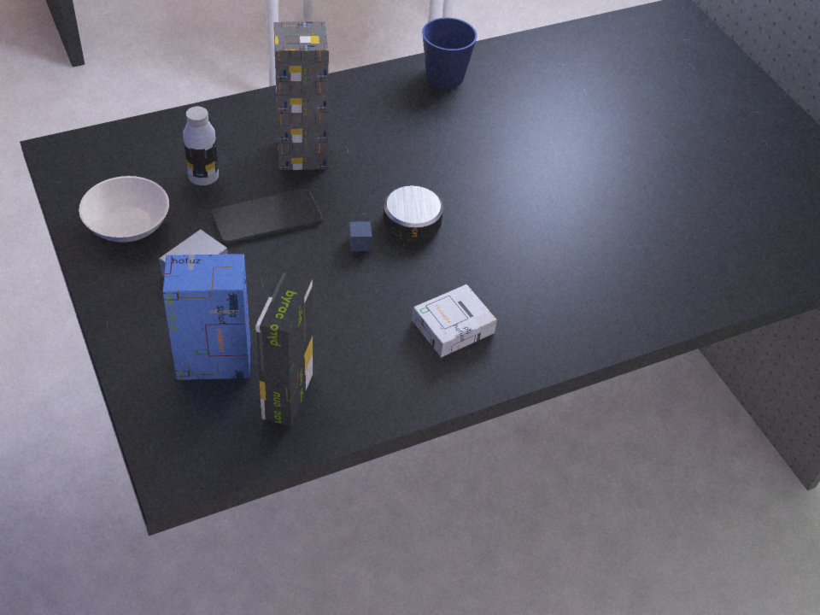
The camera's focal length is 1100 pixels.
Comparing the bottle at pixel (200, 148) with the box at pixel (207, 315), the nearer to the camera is the box.
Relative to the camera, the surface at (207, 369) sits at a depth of 1.38m.
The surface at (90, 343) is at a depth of 1.42m.
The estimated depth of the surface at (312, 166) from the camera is 1.66m.
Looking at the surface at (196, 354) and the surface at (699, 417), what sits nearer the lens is the surface at (196, 354).
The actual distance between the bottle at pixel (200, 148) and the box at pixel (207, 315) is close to 0.36m.
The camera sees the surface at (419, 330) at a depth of 1.47m.
